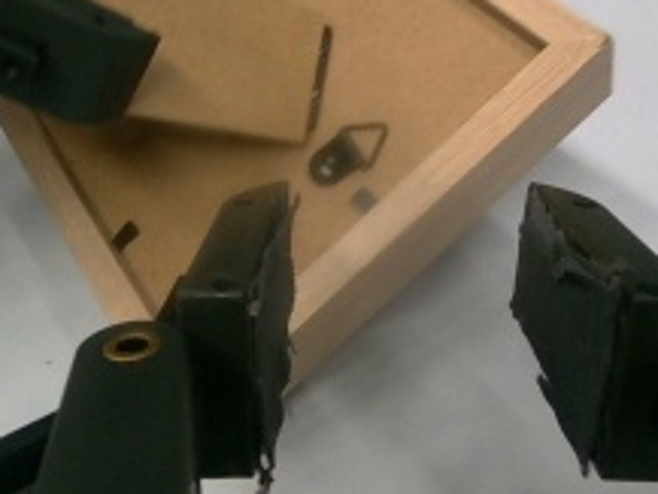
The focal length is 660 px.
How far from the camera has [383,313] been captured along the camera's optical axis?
177 mm

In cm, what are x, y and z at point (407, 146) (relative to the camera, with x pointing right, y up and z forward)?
(1.7, 2.2, 14.3)

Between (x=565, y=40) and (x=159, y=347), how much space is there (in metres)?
0.11

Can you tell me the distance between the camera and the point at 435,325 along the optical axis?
0.17 m

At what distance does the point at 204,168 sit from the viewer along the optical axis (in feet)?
0.53

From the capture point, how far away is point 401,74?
0.490 feet

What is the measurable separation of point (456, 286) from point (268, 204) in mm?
99

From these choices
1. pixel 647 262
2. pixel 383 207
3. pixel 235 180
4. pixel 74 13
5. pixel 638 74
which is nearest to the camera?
pixel 647 262

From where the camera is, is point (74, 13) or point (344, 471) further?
point (344, 471)

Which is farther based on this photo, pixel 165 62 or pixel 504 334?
pixel 504 334

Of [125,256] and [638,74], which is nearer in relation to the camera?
[125,256]

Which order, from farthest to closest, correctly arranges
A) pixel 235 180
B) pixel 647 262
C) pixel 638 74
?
pixel 638 74 → pixel 235 180 → pixel 647 262

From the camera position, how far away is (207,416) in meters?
0.07

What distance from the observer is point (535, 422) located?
0.16m

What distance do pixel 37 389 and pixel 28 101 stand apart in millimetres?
82

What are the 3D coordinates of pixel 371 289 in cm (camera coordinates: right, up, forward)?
(0.9, -0.9, 14.0)

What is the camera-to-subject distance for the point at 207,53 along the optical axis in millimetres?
146

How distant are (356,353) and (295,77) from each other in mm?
71

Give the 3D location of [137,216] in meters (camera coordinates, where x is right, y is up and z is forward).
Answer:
(-0.047, 0.008, 0.164)

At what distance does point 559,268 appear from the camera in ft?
0.27

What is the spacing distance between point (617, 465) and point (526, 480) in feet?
0.26

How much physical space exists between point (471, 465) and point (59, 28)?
12.5 centimetres

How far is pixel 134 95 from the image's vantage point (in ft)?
0.45
